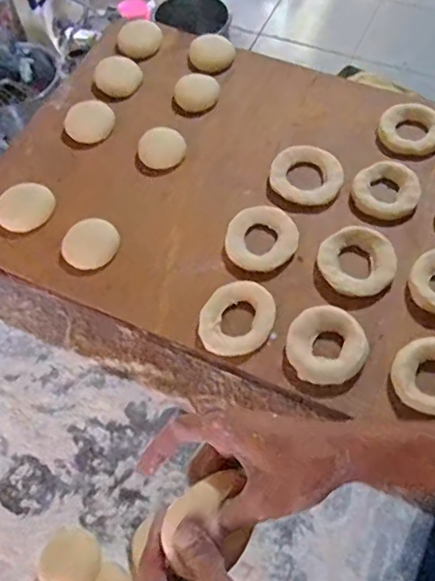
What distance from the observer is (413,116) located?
66.0 centimetres

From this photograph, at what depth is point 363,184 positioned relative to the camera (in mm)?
604

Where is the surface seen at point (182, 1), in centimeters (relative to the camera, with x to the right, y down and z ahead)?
(-12.4, -105.8, 207.4)

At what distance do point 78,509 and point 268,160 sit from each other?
1.414 feet

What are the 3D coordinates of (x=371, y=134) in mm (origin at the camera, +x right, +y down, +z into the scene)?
(186, -188, 662)

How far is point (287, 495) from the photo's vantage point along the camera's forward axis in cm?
34.8

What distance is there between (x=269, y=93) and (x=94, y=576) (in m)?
0.576

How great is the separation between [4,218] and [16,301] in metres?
0.094

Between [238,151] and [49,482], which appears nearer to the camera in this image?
[49,482]

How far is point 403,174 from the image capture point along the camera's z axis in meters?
0.614

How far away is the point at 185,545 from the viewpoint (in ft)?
1.209

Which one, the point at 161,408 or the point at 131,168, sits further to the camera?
the point at 131,168

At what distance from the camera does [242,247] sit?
1.942ft

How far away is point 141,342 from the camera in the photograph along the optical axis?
60.3 cm

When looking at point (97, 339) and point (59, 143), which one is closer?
point (97, 339)

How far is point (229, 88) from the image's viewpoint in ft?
2.372

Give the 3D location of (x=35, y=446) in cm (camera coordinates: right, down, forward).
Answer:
(-18.0, 15.5, 56.0)

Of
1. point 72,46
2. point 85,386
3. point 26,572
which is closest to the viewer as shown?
point 26,572

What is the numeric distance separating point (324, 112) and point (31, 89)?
146.7 cm

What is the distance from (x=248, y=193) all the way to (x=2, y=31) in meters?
1.348

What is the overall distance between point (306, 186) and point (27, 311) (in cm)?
34.8

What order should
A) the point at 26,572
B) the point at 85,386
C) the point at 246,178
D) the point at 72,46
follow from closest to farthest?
the point at 26,572
the point at 85,386
the point at 246,178
the point at 72,46

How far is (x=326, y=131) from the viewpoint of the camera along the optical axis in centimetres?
68.4
